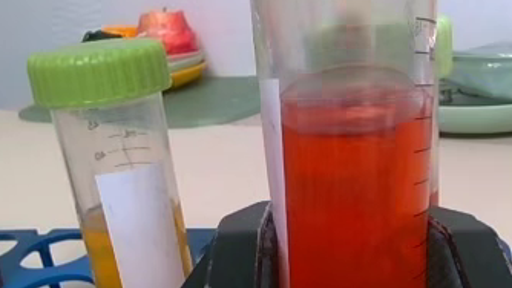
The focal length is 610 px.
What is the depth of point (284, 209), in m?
0.092
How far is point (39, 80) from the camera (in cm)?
14.9
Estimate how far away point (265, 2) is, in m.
0.084
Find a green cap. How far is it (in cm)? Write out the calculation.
Position in the image: (111, 71)
Edge pixels: (30, 87), (166, 60)
Apparent span = sqrt((166 - 30)**2 + (87 - 60)**2) = 139 px
Physical span ~ 3.5 cm
Distance from the camera = focal length * physical span / apparent span = 610 * 3.5 / 139 = 15.4 cm
